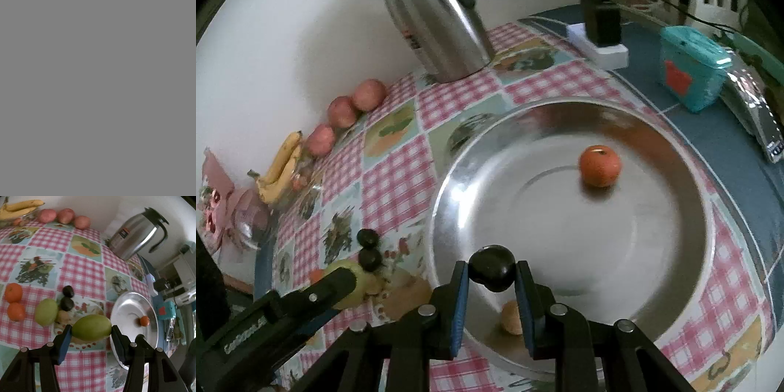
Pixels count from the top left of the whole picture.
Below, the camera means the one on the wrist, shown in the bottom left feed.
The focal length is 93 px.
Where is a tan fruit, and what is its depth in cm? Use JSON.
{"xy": [62, 315], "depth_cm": 15.9}
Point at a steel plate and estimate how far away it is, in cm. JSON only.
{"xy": [126, 304], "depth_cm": 26.9}
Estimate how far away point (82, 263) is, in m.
0.25
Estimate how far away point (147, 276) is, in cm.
40.6
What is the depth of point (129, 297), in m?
0.26
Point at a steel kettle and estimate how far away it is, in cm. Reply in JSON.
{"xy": [137, 236], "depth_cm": 24.6}
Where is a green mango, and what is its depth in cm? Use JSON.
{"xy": [91, 327], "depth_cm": 10.2}
